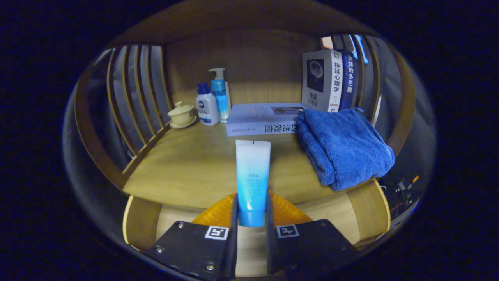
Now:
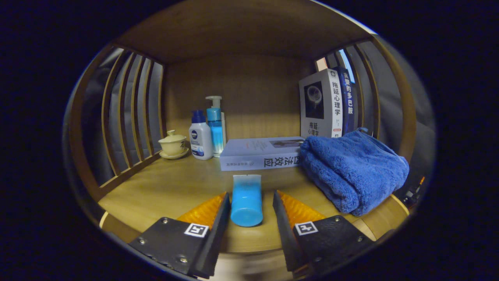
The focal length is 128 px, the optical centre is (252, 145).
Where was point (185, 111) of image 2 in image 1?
[190, 82]
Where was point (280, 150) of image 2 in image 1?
[280, 117]
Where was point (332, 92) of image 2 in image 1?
[333, 71]
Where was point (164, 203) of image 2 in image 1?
[183, 170]
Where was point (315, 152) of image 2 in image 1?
[308, 124]
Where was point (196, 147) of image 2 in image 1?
[203, 115]
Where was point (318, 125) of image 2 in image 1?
[317, 97]
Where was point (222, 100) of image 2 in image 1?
[225, 70]
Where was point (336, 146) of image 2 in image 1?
[328, 123]
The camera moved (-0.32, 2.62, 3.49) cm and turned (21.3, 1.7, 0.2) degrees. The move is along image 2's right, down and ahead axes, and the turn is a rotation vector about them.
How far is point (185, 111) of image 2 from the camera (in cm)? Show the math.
In image 1: (190, 82)
Lens distortion: too large to triangulate
Estimated depth ≈ 35.5 cm
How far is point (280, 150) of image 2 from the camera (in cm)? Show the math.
In image 1: (280, 117)
Lens distortion: too large to triangulate
Estimated depth ≈ 26.5 cm
